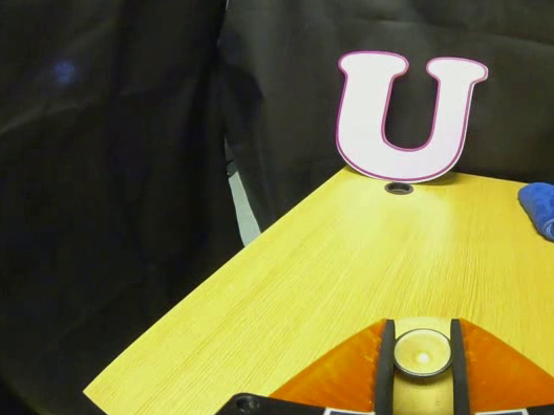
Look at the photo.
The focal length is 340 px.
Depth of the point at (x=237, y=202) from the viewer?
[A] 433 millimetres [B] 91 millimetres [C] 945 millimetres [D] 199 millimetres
C
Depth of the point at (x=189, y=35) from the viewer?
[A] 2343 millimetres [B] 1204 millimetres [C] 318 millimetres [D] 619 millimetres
D
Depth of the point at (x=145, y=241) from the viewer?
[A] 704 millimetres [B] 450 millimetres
A
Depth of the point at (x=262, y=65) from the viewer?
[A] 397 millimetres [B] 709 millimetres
B
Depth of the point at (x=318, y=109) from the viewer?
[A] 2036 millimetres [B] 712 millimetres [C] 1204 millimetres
B
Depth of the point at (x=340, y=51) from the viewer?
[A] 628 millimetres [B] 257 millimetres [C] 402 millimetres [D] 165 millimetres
A
